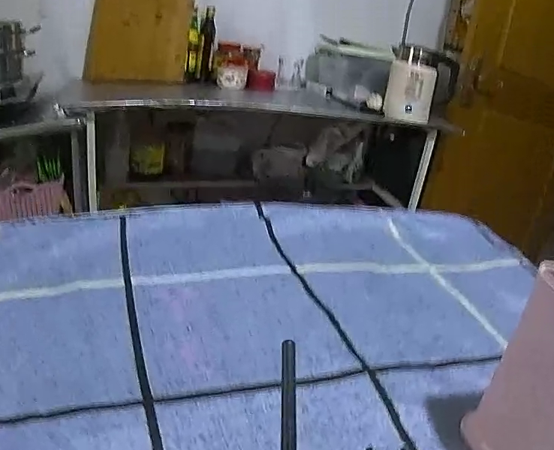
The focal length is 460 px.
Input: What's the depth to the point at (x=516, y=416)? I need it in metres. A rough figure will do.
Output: ~0.25 metres
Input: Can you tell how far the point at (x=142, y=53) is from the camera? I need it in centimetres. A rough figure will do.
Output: ~140 centimetres
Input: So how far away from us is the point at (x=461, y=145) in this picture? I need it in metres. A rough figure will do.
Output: ~1.57 metres
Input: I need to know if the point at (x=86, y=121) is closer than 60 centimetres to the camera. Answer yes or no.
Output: No
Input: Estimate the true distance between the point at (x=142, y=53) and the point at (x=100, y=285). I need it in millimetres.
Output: ~1214 millimetres
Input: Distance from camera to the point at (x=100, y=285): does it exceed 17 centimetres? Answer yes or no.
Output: Yes
